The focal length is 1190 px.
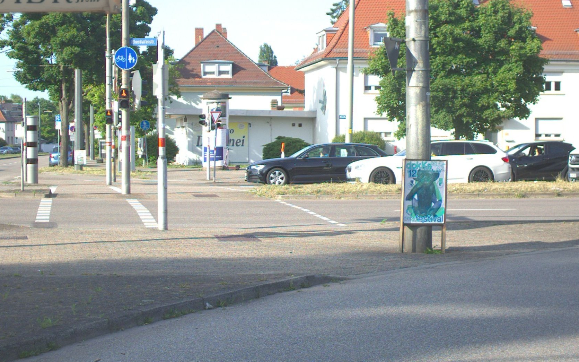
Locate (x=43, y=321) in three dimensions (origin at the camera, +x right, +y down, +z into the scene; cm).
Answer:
(-190, 108, 917)

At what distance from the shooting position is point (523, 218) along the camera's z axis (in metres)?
23.8

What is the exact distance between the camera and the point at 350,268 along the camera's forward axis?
1409 cm

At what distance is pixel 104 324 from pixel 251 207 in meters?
17.0

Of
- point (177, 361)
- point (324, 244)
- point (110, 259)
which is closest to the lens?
point (177, 361)

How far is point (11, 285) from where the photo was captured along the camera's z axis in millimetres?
11285

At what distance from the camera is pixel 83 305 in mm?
9937

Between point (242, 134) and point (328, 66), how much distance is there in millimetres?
7106

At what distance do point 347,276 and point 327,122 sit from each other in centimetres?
6222

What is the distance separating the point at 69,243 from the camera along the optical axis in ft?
55.4

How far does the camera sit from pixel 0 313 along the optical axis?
9.53m

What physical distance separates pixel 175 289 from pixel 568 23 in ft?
222

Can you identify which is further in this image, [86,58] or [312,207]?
[86,58]

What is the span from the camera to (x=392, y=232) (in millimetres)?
19836

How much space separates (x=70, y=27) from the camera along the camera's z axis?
6173 cm

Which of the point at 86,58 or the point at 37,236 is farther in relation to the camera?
the point at 86,58

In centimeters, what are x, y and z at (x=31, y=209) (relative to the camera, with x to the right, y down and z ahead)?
(-538, 60, 2468)

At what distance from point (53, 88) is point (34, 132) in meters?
20.1

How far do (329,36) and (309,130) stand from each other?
6189 millimetres

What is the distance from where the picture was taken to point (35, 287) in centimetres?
1125

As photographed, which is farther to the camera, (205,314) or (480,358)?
(205,314)

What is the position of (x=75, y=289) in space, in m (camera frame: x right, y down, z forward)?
(-2.01, 1.01, 11.16)

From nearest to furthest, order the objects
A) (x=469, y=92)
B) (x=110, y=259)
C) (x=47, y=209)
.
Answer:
(x=110, y=259) → (x=47, y=209) → (x=469, y=92)
